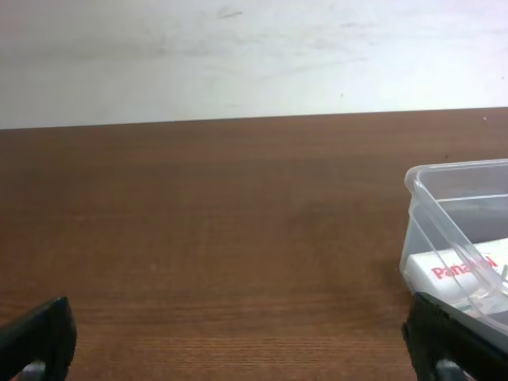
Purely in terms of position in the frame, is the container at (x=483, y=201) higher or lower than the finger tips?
higher
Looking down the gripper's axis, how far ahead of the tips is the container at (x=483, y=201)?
18.8 centimeters
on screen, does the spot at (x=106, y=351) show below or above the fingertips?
below
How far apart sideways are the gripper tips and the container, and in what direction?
20.6 centimeters right
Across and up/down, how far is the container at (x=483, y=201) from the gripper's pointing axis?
20.6 centimeters right and 6.4 centimeters down
